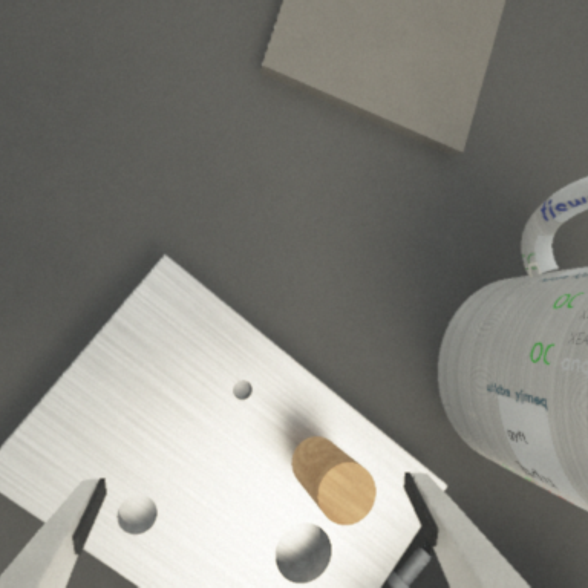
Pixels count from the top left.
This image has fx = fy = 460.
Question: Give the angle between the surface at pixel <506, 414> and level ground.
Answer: 88°

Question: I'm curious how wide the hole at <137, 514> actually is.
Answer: 0.013 m

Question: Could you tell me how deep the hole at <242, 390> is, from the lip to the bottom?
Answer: 0.006 m

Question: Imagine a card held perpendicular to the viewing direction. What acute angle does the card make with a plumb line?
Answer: 74°

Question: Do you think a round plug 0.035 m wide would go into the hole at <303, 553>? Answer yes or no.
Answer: no

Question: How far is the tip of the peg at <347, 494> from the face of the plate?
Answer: 0.028 m

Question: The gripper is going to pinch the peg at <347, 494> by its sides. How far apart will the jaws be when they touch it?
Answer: 0.019 m

